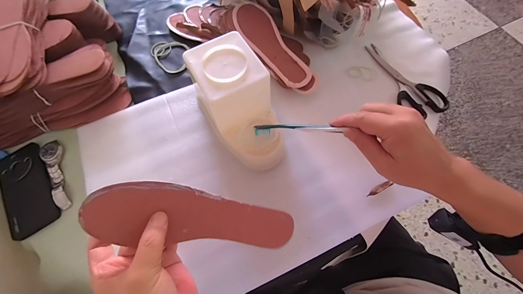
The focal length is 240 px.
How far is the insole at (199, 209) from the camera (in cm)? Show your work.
Endpoints: (78, 215), (291, 216)
Physical span: about 24.0 cm
Span in pixels = sqrt((291 - 78)^2 + (216 - 215)^2) = 213 px
Distance = focal length * physical span / span in pixels = 240 * 24.0 / 213 = 27.0 cm
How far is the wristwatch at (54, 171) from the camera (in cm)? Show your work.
Endpoints: (47, 142), (68, 208)
Physical span: about 12.4 cm
Span in pixels = sqrt((68 - 47)^2 + (208 - 142)^2) = 69 px
Distance = focal length * physical span / span in pixels = 240 * 12.4 / 69 = 43.1 cm
